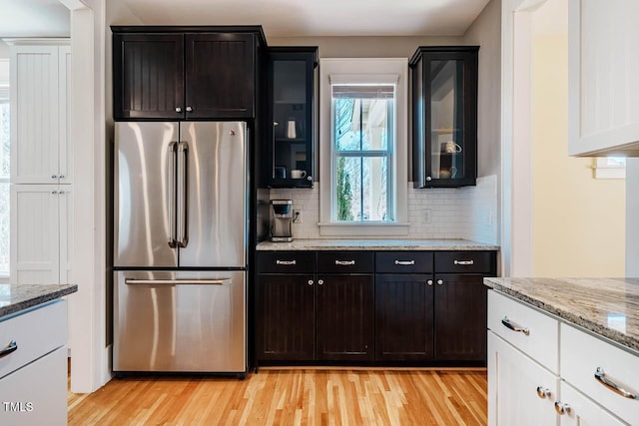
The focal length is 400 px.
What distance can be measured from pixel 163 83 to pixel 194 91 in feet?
0.75

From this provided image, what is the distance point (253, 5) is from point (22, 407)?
2.79 m

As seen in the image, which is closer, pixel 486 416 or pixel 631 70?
pixel 631 70

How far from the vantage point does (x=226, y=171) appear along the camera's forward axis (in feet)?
8.95

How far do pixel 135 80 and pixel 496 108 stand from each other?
2546mm

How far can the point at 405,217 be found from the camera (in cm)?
352

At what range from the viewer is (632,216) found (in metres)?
1.80

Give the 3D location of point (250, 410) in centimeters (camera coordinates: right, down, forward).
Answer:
(-40, 115, 234)

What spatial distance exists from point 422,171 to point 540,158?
1.05 meters

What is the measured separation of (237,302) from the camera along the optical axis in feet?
9.02

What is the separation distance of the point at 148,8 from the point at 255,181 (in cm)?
156

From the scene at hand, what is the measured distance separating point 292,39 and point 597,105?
8.99 ft

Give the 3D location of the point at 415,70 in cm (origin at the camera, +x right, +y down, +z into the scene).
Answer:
(81, -121, 341)

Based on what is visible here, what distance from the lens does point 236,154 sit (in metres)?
2.72

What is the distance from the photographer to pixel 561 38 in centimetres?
335

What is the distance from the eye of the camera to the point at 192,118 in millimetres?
2842

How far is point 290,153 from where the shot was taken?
320cm

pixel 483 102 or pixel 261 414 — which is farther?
pixel 483 102

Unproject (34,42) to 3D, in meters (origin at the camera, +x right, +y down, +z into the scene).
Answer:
(-2.14, -1.28, 3.03)

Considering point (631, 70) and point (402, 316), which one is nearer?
point (631, 70)

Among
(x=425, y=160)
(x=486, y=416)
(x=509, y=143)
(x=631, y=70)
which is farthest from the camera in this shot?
(x=425, y=160)

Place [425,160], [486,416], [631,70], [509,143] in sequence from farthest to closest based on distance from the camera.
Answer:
[425,160] > [509,143] > [486,416] > [631,70]

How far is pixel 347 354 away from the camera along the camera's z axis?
288cm
